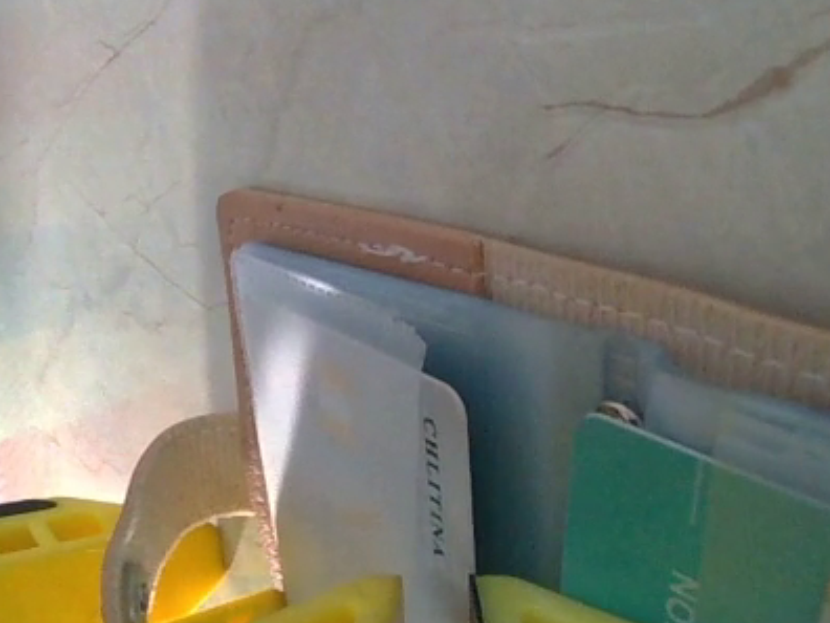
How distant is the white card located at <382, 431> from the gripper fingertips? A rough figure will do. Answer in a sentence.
Distance from the claw tips to the white card located at <382, 431> is estimated at 24 mm.
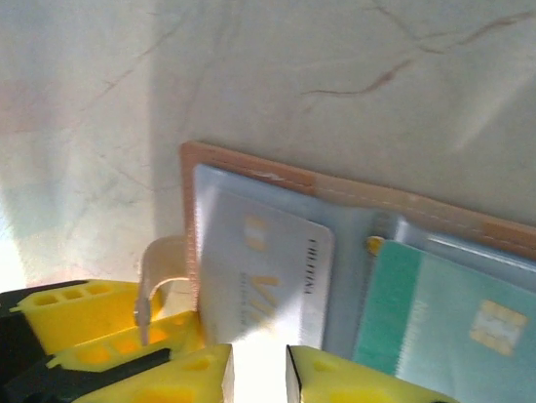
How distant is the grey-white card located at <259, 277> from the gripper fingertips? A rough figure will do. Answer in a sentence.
Distance from the claw tips to the grey-white card located at <259, 277> is estimated at 35 mm.
